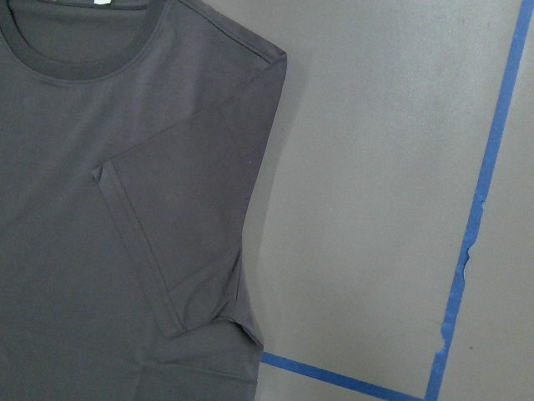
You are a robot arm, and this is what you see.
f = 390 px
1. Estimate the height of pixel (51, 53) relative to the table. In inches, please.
~0.0 inches
